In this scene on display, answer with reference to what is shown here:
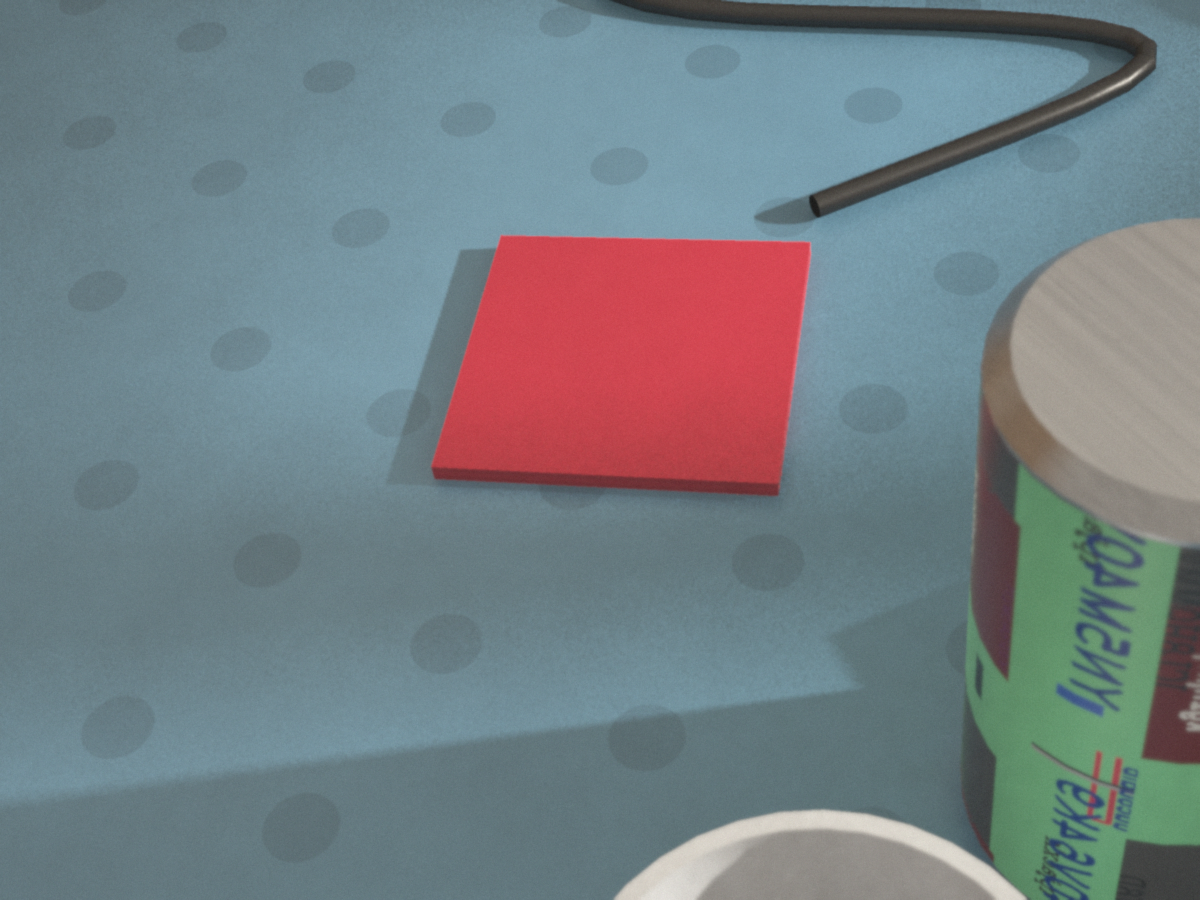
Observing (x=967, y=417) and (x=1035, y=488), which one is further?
(x=967, y=417)

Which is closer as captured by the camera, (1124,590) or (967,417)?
(1124,590)

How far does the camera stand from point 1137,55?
1.620ft

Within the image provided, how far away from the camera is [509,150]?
1.668 feet

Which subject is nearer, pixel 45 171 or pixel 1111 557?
pixel 1111 557

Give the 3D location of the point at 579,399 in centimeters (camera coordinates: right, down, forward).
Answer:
(-0.5, -1.2, 43.4)

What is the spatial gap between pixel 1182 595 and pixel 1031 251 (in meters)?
0.217

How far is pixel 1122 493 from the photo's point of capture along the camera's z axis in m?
0.247

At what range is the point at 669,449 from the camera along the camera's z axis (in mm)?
420

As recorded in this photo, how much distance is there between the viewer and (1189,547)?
0.244m

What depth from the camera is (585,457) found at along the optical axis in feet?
1.381

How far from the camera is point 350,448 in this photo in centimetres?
43.8

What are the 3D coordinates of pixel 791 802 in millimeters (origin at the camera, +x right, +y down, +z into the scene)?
(38, 70, 359)

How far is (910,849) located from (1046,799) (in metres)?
0.057

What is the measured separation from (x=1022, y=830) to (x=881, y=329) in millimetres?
157

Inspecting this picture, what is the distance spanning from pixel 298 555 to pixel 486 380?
0.064 meters

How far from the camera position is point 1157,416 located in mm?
254
